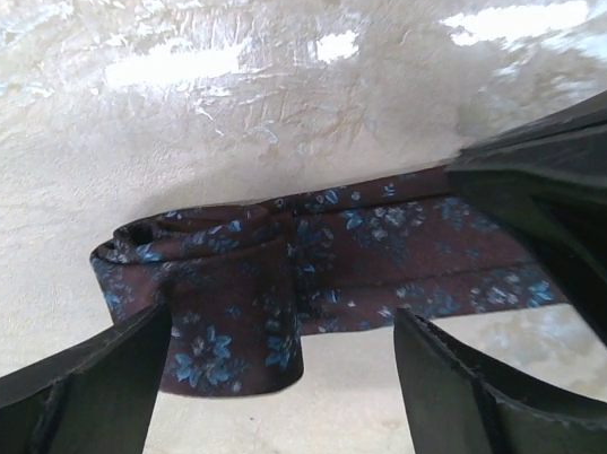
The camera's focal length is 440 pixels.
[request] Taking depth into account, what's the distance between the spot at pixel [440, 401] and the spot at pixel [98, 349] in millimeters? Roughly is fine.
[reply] Roughly 80 mm.
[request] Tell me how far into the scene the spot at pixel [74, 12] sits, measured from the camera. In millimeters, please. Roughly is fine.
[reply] Maybe 171 mm.
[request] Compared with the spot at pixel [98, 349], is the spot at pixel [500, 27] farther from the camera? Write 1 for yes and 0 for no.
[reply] 1
